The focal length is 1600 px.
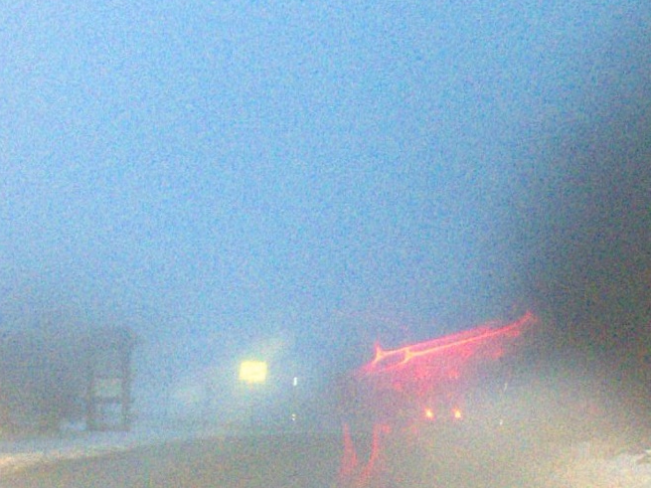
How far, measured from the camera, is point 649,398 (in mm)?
30724

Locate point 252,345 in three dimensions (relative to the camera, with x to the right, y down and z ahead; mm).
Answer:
(-2888, 3845, 63460)

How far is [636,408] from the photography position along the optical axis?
30716mm

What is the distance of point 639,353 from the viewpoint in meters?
29.2

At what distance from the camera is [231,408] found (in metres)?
63.1

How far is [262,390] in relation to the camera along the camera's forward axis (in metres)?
63.3

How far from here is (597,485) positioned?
19799mm

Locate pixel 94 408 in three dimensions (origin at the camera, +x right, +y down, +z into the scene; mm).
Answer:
(-6489, 4418, 44829)

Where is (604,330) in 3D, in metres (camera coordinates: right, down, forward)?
(5.15, 1.54, 29.87)

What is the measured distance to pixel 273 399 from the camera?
63.3 meters

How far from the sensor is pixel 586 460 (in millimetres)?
23840

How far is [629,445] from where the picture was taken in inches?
1019
